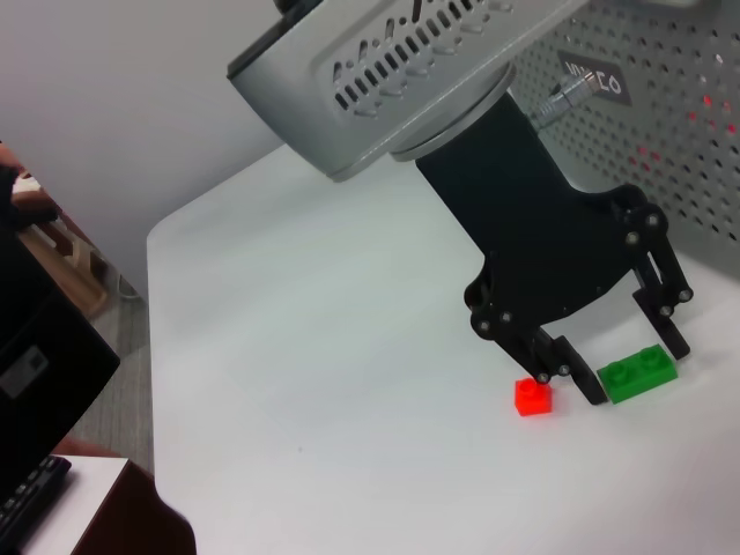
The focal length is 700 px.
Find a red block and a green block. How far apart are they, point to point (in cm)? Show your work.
Red block: at (533, 398), depth ≈ 33.7 cm
Green block: at (639, 371), depth ≈ 32.3 cm
Difference in the image plane ≈ 4.8 cm
Depth difference = 33.7 - 32.3 = 1.4 cm
Total distance = √(difference in the image plane² + depth difference²) = √(4.8² + 1.4²) = 5.0 cm
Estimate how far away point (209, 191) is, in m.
0.742
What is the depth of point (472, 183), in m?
0.256
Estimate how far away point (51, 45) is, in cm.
66.7
